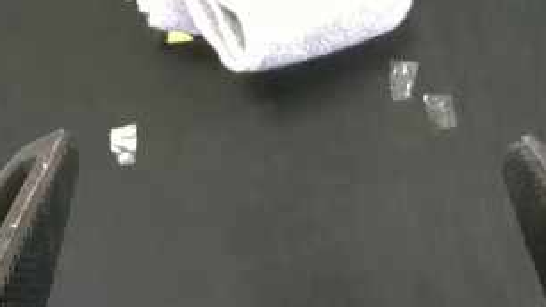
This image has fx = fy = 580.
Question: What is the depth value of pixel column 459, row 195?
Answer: 43.3 cm.

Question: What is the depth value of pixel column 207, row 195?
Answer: 40.2 cm.

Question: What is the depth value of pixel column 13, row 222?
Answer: 9.4 cm.

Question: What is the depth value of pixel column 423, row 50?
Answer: 43.2 cm.

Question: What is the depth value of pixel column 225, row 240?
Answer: 40.3 cm.

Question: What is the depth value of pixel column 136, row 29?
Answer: 39.8 cm.

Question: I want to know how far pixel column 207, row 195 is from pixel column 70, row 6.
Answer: 16.1 cm.

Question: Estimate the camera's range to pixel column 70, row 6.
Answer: 39.1 cm.

